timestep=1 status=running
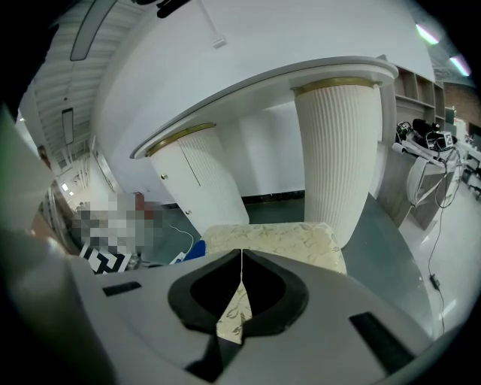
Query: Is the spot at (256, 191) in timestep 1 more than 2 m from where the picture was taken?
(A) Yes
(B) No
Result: B
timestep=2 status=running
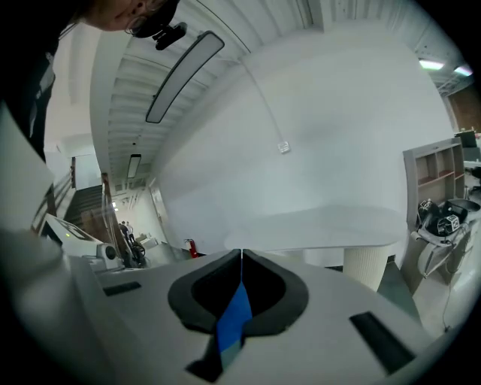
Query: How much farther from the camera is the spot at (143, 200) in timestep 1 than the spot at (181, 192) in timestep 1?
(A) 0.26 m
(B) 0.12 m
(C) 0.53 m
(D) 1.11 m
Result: D
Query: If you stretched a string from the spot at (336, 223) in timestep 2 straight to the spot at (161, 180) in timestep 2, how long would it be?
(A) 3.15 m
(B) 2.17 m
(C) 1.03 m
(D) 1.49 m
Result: A
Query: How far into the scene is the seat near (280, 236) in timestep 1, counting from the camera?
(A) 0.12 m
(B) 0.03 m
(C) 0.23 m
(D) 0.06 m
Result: C
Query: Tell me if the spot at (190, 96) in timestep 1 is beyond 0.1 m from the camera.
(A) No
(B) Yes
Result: B
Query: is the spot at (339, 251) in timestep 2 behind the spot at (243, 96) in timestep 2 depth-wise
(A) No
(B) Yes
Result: A
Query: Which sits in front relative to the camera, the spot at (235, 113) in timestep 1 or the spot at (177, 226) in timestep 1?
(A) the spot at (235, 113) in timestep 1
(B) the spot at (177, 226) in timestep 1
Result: A
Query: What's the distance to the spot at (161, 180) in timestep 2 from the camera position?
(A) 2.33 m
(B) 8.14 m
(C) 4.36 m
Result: A
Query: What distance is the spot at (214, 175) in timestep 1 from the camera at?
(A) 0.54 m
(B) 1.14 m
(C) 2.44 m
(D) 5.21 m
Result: A
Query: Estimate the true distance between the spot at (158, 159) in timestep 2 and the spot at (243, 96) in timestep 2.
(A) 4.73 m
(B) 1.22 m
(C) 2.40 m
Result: C
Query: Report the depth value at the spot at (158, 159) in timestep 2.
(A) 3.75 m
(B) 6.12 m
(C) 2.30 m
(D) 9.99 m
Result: C
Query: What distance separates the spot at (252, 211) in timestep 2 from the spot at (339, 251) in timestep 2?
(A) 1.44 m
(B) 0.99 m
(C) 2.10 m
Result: B
